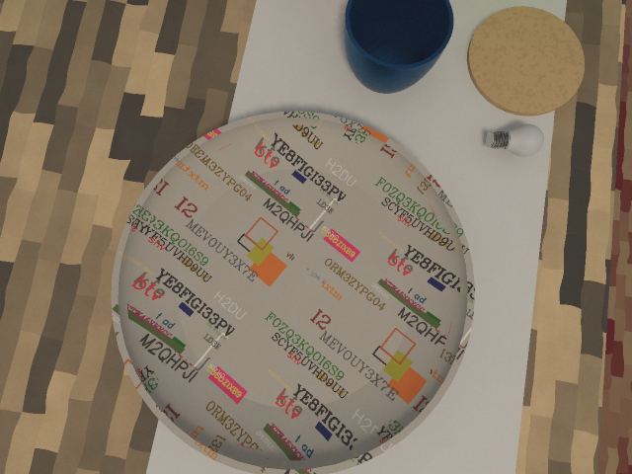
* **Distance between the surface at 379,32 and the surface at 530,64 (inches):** 4.5
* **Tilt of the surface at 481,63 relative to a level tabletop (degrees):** 0
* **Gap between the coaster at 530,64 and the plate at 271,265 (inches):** 3.4
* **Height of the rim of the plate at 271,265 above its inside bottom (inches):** 0.9
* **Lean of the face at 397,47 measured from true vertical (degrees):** 90
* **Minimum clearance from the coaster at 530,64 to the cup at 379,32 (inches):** 1.3
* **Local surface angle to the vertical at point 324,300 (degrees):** 90
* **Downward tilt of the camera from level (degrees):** 82
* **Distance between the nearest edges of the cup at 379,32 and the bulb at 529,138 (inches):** 2.3
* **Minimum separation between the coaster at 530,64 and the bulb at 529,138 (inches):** 0.5
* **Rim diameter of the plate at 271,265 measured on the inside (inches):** 8.4
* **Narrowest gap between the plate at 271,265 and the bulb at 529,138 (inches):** 2.2
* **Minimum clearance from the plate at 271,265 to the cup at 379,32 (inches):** 1.3
